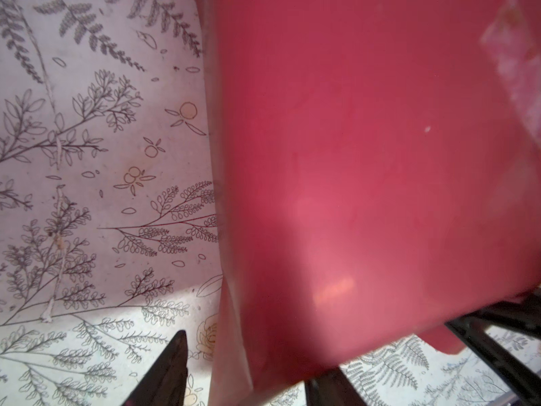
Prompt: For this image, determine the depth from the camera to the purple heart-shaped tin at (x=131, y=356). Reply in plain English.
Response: I can't spot any purple heart-shaped tin.

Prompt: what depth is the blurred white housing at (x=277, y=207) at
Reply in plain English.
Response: I don't see the blurred white housing anywhere in the frame.

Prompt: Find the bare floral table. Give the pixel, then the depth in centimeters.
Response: (x=35, y=210), 9.3 centimeters

